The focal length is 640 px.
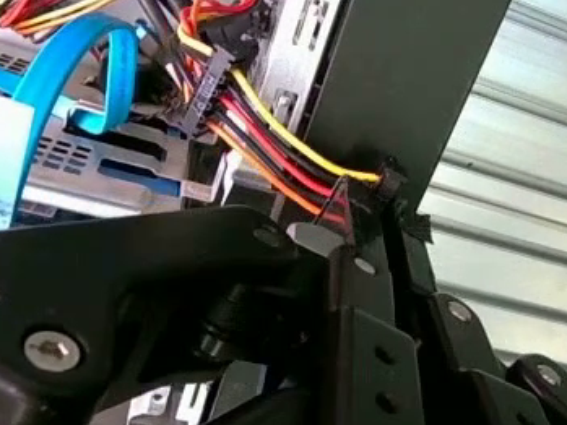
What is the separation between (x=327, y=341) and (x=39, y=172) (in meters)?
0.134

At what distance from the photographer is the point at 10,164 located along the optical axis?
0.126 meters

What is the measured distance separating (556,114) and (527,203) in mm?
54

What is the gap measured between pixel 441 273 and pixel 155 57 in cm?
20.8

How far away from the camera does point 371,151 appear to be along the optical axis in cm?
16.3

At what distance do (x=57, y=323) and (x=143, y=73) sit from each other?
0.230m

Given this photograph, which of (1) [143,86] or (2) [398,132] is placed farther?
(1) [143,86]

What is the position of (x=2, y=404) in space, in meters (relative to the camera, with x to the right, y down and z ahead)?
(-0.029, 0.020, 0.065)

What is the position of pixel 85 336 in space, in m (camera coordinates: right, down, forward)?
(-0.023, 0.014, 0.075)

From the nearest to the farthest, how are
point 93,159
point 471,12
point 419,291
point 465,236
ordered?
1. point 419,291
2. point 471,12
3. point 93,159
4. point 465,236

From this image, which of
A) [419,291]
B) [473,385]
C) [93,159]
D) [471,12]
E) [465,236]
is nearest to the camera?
[473,385]

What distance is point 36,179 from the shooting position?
19.3cm

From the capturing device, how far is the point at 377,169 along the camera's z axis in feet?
0.532

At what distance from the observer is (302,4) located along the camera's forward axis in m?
0.153

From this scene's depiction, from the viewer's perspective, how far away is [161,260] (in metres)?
0.095

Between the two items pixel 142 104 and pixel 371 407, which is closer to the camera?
pixel 371 407

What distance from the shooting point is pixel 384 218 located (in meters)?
0.158

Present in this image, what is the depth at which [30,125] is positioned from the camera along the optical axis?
0.124 m

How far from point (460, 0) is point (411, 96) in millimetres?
24

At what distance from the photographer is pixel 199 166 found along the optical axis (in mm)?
252

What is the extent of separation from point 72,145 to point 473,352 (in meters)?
0.163

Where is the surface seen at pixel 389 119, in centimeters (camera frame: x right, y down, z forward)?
(2.6, -2.3, 16.0)

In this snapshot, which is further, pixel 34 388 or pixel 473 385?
pixel 473 385
